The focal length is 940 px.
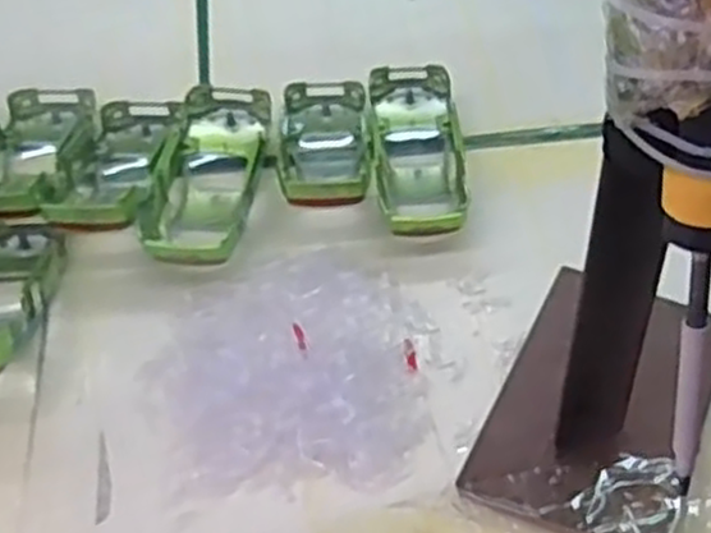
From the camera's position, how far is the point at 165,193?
1.814 feet

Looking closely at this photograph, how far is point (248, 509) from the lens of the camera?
44.9cm

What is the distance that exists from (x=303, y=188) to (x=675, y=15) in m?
0.307

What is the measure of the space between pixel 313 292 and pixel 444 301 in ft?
0.232

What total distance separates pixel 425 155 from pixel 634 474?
24.8 centimetres

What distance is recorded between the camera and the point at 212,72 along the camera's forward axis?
0.653m

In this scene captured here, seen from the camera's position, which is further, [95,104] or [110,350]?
[95,104]

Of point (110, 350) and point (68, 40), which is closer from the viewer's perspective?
point (110, 350)

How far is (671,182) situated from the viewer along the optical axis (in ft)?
0.901

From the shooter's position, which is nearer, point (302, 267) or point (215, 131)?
point (302, 267)

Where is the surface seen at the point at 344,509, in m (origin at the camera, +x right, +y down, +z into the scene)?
(-0.004, 0.113, 0.443)

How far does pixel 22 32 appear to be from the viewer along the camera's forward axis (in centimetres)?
69.3

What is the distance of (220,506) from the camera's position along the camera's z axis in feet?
1.480

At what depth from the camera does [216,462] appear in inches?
18.25

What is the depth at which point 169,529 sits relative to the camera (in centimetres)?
44.8

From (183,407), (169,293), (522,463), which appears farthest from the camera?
(169,293)

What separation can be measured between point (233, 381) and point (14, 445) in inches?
4.17

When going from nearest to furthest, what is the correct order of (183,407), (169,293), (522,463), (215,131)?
(522,463) < (183,407) < (169,293) < (215,131)

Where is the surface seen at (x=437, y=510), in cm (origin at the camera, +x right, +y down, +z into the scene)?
(3.9, 11.4, 43.7)

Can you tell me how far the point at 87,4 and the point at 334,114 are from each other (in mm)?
219

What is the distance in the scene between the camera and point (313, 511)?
1.456ft

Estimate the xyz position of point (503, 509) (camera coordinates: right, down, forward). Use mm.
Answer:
(69, 113, 432)

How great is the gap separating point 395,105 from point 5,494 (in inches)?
12.25
